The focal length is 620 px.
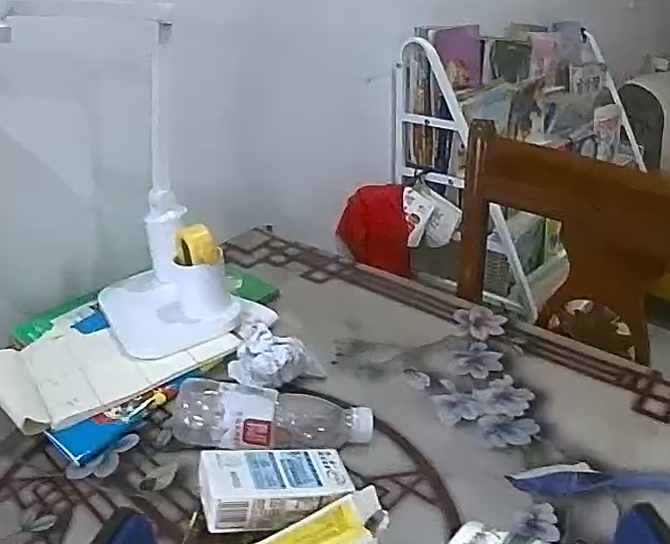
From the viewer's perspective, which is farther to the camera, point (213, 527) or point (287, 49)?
point (287, 49)

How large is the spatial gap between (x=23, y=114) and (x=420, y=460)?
1.993 ft

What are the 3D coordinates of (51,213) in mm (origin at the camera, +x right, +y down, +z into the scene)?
(-369, -83, 747)

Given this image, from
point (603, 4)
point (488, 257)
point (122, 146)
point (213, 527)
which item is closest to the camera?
point (213, 527)

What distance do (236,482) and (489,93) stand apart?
1.015m

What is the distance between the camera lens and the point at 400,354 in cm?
66.1

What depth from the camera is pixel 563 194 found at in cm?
68.3

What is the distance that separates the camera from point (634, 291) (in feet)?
2.130

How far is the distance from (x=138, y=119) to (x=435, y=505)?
2.077 ft

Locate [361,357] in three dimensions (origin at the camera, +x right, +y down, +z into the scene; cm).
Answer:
(2.8, 9.1, 66.1)

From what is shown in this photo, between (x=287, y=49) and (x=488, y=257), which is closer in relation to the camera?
(x=287, y=49)

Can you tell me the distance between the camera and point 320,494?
42.8cm

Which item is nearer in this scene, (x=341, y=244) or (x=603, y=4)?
(x=341, y=244)

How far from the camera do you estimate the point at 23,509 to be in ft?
1.557

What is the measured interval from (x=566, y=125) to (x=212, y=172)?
0.948 metres

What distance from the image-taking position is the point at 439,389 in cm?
60.3

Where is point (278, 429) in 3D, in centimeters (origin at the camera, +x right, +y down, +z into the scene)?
(-4.8, 13.0, 50.1)

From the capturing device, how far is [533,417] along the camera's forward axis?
1.819 ft

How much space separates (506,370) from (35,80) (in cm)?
65.1

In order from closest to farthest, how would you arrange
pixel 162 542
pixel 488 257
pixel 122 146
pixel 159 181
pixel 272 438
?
1. pixel 162 542
2. pixel 272 438
3. pixel 159 181
4. pixel 122 146
5. pixel 488 257

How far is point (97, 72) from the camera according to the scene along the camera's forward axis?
73.8cm

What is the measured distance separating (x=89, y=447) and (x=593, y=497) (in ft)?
1.483

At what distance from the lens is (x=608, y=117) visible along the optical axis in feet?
5.338
